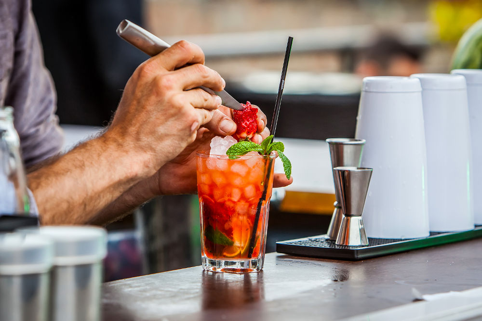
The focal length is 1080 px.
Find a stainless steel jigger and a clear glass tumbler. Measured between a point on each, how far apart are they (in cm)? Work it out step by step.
Stainless steel jigger: at (338, 159), depth ≈ 125.3 cm
Clear glass tumbler: at (234, 210), depth ≈ 112.8 cm
Gap across the image ≈ 13.1 cm
Depth gap = 125.3 - 112.8 = 12.5 cm
Total distance = sqrt(gap across the image^2 + depth gap^2) = sqrt(13.1^2 + 12.5^2) = 18.1 cm
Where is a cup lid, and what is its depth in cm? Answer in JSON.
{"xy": [75, 243], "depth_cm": 84.2}
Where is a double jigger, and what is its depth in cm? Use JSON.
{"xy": [348, 192], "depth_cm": 121.7}
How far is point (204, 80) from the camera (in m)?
1.196
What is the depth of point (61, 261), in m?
0.839
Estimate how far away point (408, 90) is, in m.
1.284
